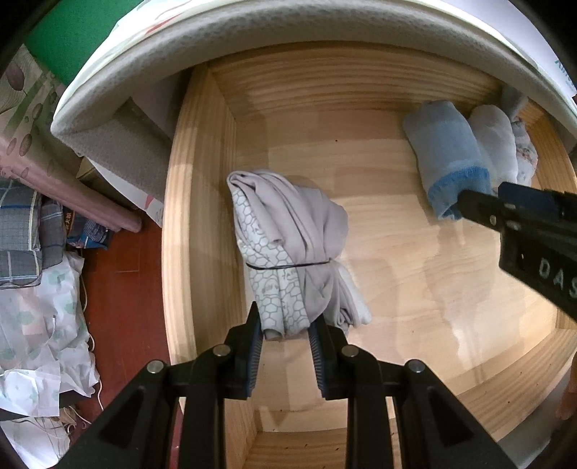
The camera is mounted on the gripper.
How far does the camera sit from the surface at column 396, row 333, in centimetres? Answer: The surface at column 396, row 333 sits about 14.2 cm away.
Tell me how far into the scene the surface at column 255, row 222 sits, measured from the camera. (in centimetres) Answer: It's roughly 10.9 cm from the lens.
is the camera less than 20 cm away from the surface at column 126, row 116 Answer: yes
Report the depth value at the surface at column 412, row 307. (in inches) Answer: About 5.7 in.
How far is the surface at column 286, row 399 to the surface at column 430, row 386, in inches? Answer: Estimated: 4.9 in.
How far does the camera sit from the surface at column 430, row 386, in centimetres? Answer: Approximately 5.3 cm.
